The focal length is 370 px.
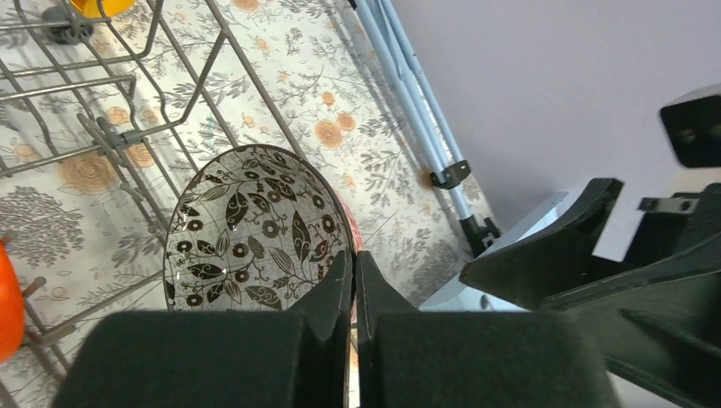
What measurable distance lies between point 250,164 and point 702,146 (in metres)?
0.252

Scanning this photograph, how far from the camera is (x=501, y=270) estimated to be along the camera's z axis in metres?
0.225

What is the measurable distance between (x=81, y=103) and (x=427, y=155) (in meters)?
0.413

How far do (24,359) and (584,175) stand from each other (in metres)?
0.721

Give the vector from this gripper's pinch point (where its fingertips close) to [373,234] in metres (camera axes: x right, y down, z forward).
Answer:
(0.017, 0.015, 0.325)

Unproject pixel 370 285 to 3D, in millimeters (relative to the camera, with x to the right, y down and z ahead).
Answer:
(2, 21, 102)

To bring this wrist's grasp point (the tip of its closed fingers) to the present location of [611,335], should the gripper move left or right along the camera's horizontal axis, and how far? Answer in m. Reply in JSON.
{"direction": "right", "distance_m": 0.098}

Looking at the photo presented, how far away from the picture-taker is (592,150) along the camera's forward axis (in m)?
0.584

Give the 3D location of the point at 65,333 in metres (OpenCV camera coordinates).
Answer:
(-0.217, 0.092, 0.264)

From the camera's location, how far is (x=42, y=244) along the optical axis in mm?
272

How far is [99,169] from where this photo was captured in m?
0.308

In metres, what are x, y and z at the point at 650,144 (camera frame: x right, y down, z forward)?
(0.426, -0.093, 0.535)

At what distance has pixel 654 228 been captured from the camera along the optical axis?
217mm

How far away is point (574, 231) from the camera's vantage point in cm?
22.7

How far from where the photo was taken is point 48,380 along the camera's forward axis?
25.2 cm

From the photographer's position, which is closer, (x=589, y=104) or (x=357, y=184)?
(x=357, y=184)

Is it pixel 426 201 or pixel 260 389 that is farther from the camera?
pixel 426 201

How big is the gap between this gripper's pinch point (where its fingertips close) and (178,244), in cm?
11.6

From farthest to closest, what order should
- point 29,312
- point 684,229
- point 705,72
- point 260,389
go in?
1. point 705,72
2. point 29,312
3. point 684,229
4. point 260,389

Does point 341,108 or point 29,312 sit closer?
point 29,312

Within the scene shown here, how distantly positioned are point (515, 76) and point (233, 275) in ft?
1.877

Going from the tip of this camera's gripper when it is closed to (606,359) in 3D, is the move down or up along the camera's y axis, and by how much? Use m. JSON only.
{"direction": "down", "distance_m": 0.040}

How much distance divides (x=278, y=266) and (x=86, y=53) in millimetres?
294

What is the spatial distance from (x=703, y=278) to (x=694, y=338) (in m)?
0.023

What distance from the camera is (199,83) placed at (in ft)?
0.891

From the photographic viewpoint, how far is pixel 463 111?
27.00 inches

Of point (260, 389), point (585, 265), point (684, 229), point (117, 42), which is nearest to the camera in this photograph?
point (260, 389)
